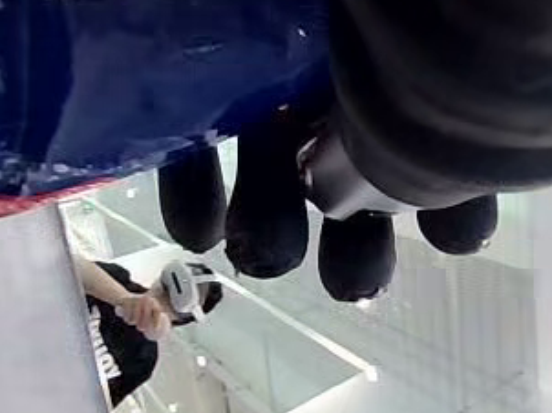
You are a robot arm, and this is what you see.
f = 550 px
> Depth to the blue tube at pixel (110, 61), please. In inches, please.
3.3 in
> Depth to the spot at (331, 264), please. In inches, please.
5.1 in
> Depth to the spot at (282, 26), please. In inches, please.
3.4 in
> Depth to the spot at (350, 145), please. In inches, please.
3.2 in
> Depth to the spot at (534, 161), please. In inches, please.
2.6 in
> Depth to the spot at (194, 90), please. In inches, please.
3.5 in
